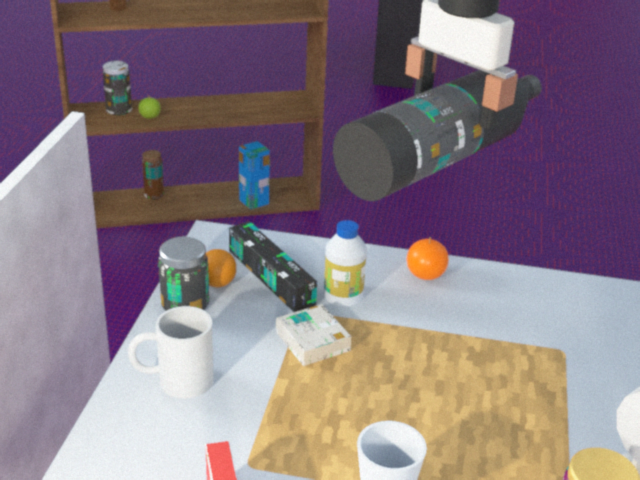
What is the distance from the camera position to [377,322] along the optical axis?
1.357 m

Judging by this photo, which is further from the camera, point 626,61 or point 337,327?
point 626,61

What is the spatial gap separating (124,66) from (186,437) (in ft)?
5.898

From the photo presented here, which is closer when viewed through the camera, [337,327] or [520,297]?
[337,327]

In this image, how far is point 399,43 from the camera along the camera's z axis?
3735 millimetres

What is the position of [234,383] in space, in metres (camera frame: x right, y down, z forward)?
(-0.110, 0.185, 1.237)

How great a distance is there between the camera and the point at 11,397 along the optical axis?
1400 mm

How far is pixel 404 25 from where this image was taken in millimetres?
3693

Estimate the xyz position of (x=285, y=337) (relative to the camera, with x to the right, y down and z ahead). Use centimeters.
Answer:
(-4.7, 13.2, 130.2)

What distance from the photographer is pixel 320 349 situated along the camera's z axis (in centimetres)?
127.0

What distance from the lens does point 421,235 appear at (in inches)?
114.39

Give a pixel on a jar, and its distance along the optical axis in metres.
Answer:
(183,274), 1.305 metres

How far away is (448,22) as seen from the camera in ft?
3.441

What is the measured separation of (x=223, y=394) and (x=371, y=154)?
396 mm

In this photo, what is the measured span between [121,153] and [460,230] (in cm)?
118.9

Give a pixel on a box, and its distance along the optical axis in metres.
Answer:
(273,267), 1.384 metres

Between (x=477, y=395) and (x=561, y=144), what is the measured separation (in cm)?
238.7

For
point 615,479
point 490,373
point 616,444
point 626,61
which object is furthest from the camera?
point 626,61

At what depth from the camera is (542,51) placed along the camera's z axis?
4226mm
